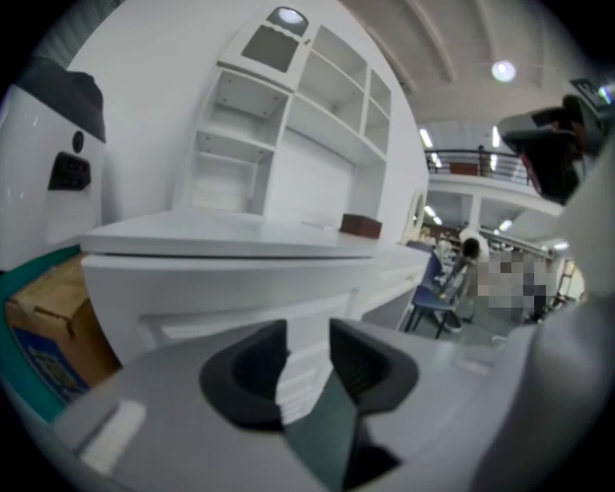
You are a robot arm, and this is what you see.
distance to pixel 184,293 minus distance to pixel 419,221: -189 cm
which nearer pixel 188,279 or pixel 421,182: pixel 188,279
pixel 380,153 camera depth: 74 cm
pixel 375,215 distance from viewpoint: 87 cm
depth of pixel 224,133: 34 cm
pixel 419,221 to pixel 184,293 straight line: 268 cm
